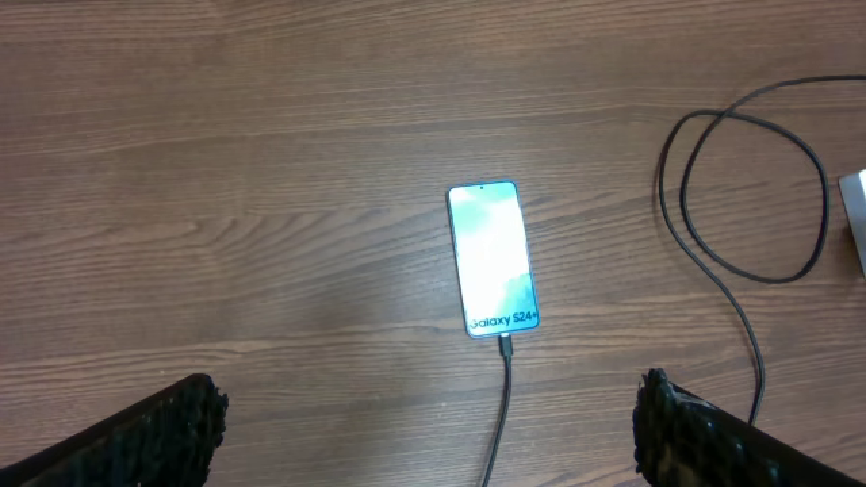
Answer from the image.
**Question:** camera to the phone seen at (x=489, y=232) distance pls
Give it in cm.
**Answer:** 46.1 centimetres

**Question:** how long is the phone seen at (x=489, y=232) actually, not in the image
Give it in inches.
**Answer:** 6.2 inches

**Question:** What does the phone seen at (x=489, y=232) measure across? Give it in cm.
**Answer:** 7.5 centimetres

